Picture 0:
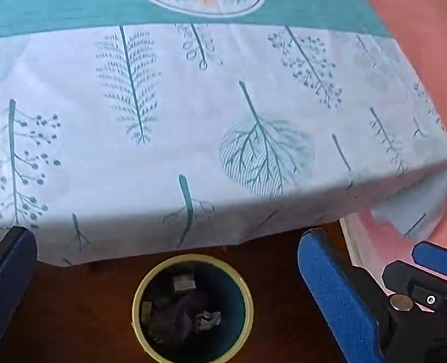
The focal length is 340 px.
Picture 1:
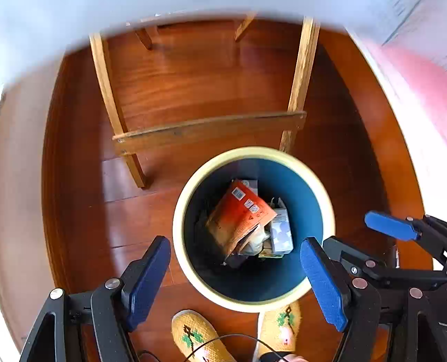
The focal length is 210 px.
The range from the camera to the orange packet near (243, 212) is 13.5 in.
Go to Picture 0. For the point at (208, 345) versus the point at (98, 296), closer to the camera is the point at (208, 345).
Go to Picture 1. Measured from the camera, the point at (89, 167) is 20.2 in away.
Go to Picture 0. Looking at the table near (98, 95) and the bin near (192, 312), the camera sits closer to the table.
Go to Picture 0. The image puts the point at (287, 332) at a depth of 35.4 in.
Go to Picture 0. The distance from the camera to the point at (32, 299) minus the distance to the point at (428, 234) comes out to 9.2 in.
